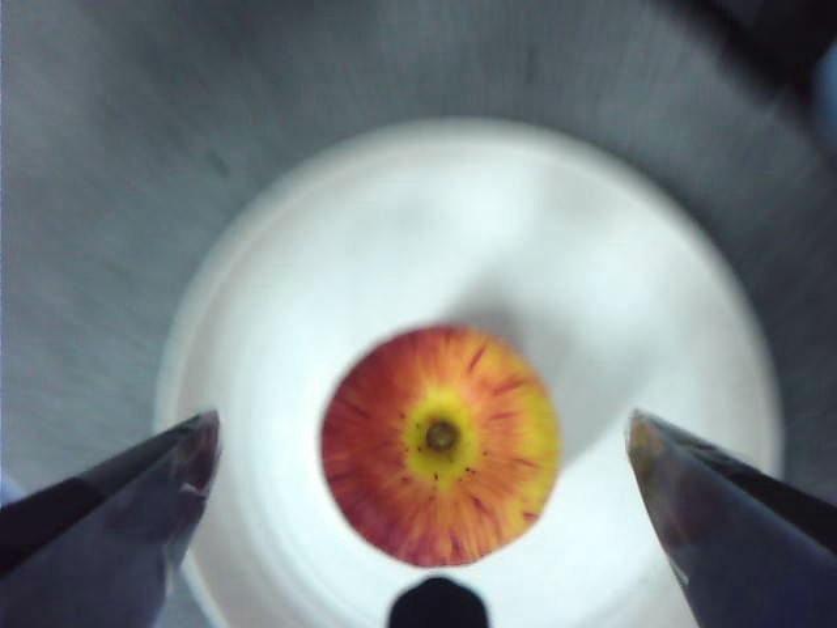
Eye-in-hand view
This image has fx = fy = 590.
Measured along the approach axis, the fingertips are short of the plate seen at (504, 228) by 3.4 in.
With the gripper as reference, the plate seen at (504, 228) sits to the right.
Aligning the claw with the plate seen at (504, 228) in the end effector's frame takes 1.0 in to the right and 1.0 in up.
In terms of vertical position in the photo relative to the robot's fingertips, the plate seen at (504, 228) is further up.
